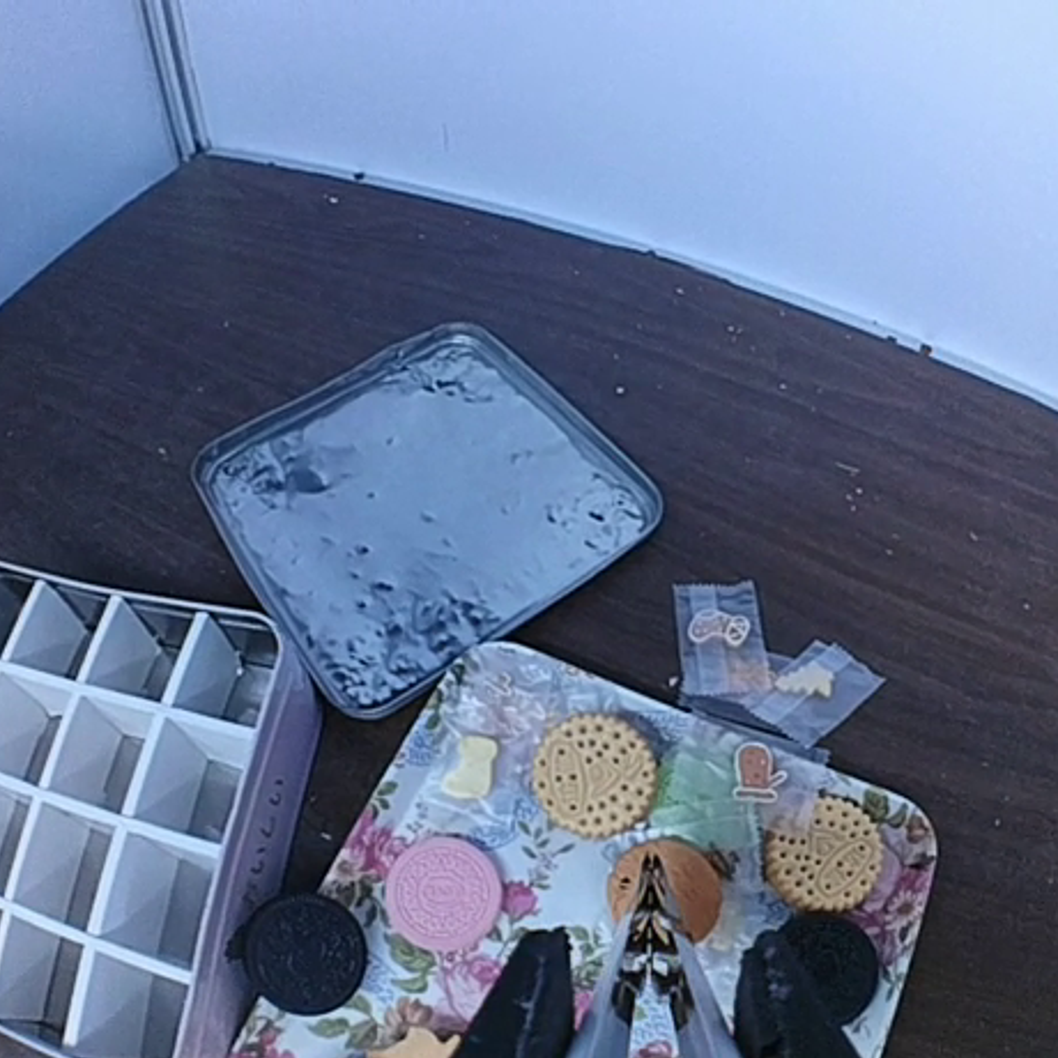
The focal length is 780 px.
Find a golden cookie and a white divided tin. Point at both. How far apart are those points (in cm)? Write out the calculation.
Golden cookie: pixel (592, 764), depth ≈ 28.8 cm
White divided tin: pixel (106, 748), depth ≈ 25.7 cm
Offset across the image ≈ 19.7 cm
Depth offset = 28.8 - 25.7 = 3.1 cm
Straight-line distance = sqrt(offset across the image^2 + depth offset^2) = sqrt(19.7^2 + 3.1^2) = 19.9 cm
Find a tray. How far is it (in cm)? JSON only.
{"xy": [408, 511], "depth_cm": 37.2}
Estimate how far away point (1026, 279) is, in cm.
44.4
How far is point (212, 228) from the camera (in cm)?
51.0
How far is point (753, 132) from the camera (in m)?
0.45
